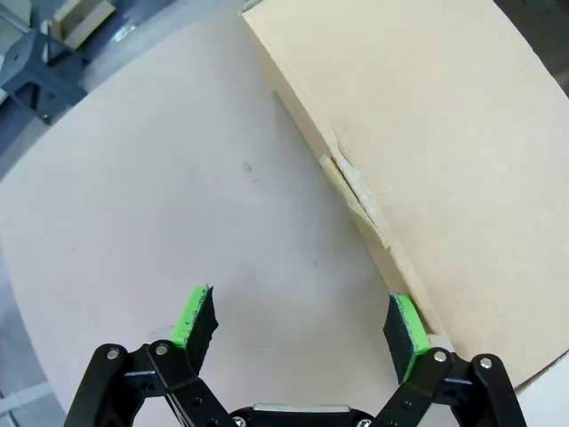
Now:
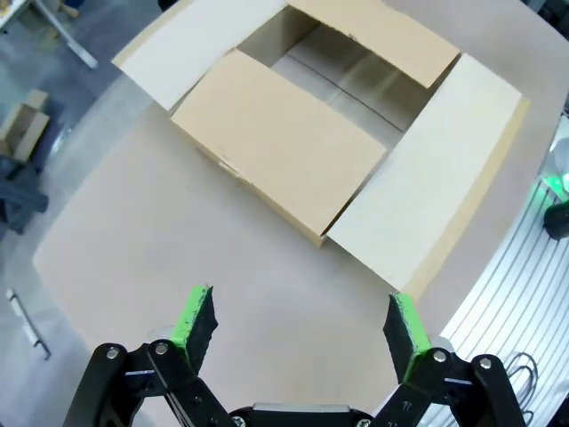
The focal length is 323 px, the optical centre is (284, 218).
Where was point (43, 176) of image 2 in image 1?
[87, 70]
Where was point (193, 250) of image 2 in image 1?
[222, 290]
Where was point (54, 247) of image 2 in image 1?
[20, 188]
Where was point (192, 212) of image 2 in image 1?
[241, 219]
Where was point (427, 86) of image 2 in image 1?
out of view
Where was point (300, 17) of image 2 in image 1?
out of view
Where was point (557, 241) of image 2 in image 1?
out of view
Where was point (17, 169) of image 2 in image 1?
[62, 56]
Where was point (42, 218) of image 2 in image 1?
[74, 114]
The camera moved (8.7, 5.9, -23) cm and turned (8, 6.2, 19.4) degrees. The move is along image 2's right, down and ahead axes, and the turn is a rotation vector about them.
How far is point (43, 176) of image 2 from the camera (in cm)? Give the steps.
Match in image 1: (87, 70)
Lens distortion: too large to triangulate
Depth by eye ≈ 154.2 cm
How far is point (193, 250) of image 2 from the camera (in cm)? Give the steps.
Match in image 1: (222, 290)
Lens distortion: small
Corrected for the turn = (222, 290) rotated by (-8, -6.2, -19.4) degrees = (219, 365)
Shift in y = 365 - 250 = 115 px
Pixels from centre = 365 - 218 = 147 px
Depth = (focal length · move down - pixels from centre · move ahead) / shift = (323 · 5.9 - 147 · (-23)) / 115 = (1905.7 - (-3381)) / 115 = 5286.7 / 115 = 46.0 cm
